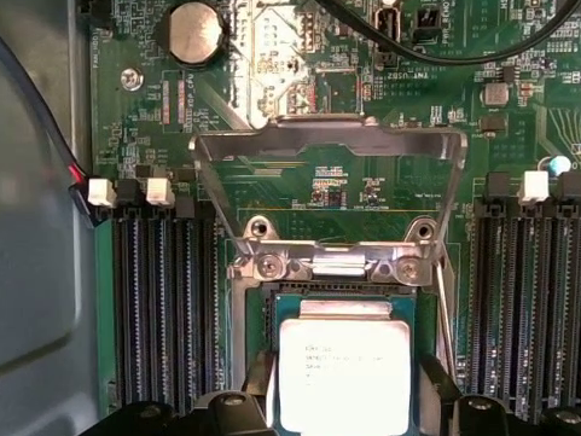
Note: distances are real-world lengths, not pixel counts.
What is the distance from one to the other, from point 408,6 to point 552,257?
3.70 inches

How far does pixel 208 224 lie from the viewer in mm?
168

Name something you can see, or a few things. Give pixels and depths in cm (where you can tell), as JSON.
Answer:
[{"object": "open socket", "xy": [336, 283], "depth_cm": 15.9}, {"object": "green motherboard", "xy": [283, 59], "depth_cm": 16.5}, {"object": "black cable", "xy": [453, 60]}, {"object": "cpu", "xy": [344, 387], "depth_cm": 14.6}, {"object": "coin battery", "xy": [193, 33], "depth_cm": 16.5}]

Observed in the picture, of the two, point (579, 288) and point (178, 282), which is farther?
point (178, 282)

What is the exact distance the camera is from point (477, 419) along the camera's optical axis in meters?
0.095

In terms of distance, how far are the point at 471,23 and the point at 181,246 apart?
122 millimetres

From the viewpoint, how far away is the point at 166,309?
0.172 metres

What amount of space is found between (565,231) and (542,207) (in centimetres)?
1.4

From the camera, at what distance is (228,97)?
169mm

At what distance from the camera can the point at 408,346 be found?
0.147 meters

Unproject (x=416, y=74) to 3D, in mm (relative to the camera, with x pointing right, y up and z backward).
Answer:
(41, 47, -158)

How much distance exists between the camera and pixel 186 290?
0.170m

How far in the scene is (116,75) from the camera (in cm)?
17.5

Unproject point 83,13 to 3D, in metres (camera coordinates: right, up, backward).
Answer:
(-0.071, 0.070, -0.168)

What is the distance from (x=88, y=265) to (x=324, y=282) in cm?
8.6

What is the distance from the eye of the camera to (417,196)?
0.158 m
